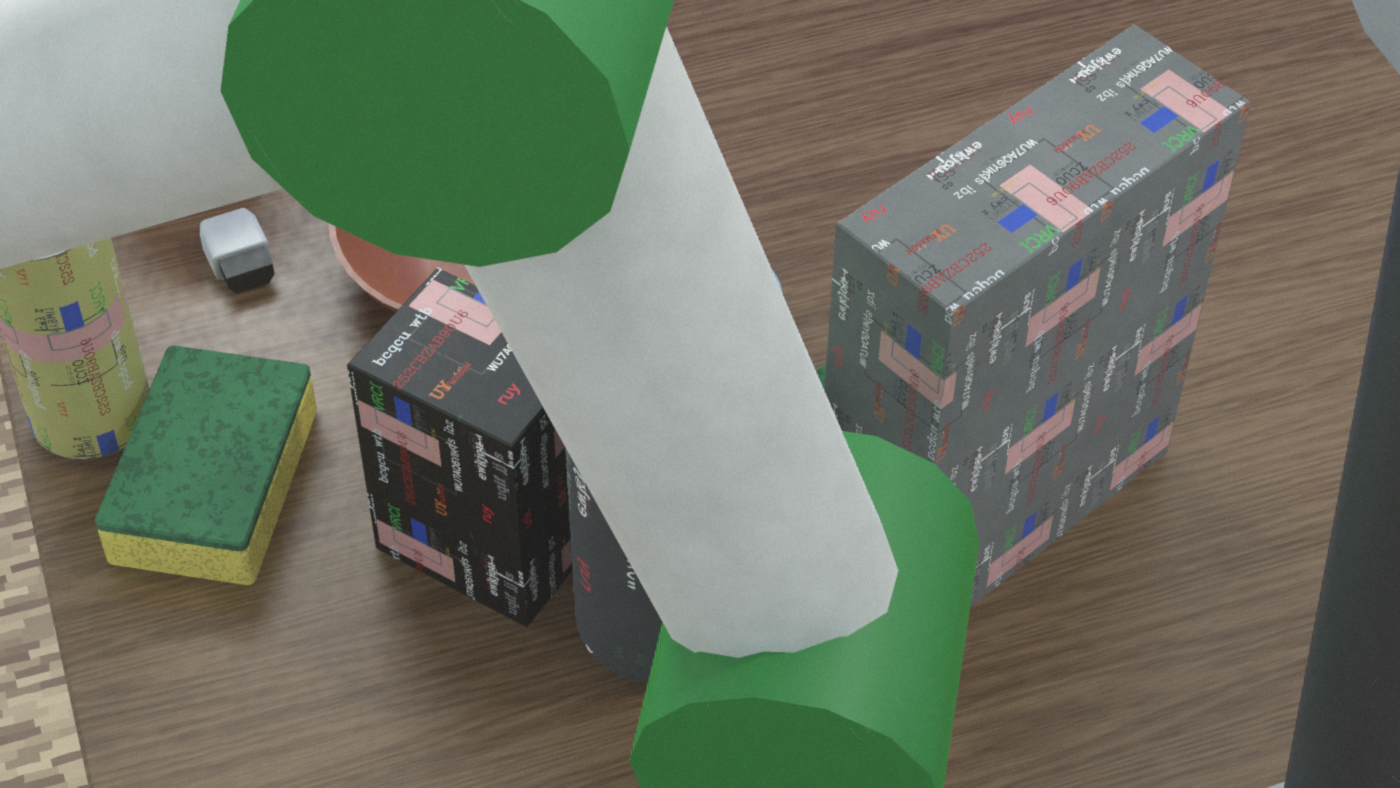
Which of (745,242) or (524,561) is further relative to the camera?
(524,561)

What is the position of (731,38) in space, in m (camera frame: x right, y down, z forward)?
(0.016, -0.179, 1.250)

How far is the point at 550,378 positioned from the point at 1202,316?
55.1 centimetres

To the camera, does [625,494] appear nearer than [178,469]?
Yes

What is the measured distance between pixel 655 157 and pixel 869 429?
350 mm

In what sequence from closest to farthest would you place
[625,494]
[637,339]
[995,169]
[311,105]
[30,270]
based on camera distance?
[311,105], [637,339], [625,494], [995,169], [30,270]

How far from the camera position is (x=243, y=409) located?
1054mm

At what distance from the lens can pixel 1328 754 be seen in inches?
26.59

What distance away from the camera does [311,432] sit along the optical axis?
108.5cm

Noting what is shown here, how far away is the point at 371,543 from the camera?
1.05 m

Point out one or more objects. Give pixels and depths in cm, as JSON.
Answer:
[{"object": "can", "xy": [73, 350], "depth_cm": 101.7}, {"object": "box", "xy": [1040, 292], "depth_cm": 89.0}]

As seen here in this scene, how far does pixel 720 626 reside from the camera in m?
0.72

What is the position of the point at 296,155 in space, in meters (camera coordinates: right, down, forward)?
(-0.094, -0.055, 0.576)

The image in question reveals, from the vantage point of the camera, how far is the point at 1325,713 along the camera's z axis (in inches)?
26.42

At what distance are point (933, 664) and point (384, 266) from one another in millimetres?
466

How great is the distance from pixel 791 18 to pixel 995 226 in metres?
0.41

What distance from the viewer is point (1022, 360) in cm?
91.5

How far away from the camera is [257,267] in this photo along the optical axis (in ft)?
3.70
